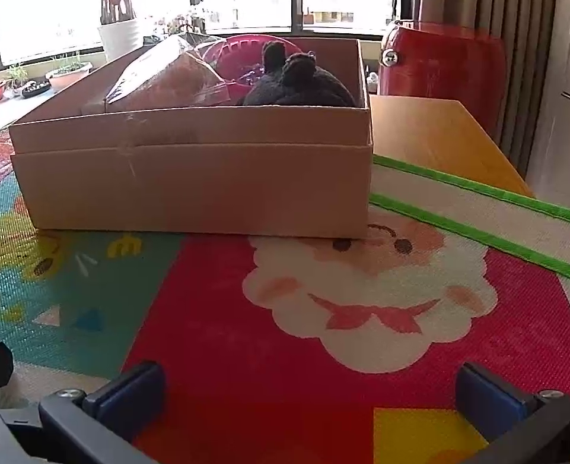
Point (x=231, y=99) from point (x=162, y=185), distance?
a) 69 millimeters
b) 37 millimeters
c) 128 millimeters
a
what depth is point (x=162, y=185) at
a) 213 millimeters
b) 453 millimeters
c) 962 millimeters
a
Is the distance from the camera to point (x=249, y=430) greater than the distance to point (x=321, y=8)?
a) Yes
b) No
b
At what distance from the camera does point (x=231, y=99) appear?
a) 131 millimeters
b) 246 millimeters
b
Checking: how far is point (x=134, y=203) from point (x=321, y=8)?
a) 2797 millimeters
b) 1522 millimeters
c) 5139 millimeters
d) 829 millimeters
a
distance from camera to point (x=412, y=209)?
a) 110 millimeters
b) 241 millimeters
b
